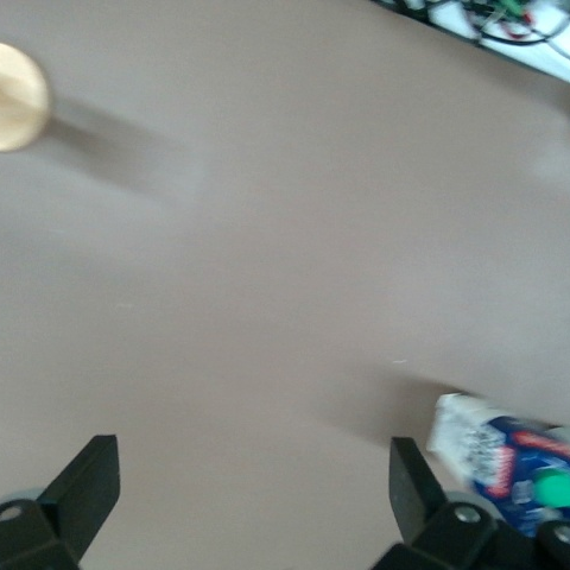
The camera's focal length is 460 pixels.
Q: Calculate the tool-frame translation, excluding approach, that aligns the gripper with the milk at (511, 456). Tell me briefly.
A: The gripper should go 209 mm right and 103 mm down.
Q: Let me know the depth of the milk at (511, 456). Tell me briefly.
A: I'd say 398 mm.
